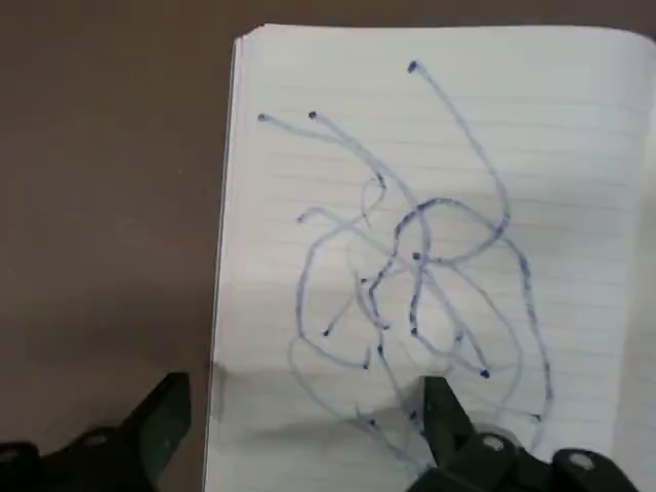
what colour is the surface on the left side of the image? Brown
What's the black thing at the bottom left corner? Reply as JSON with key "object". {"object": "gripper finger"}
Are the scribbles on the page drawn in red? No, they're blue.
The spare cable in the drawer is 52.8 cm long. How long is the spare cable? 52.8 cm
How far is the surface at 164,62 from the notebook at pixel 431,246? 4.9 inches
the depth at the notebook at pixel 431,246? 5.4 inches
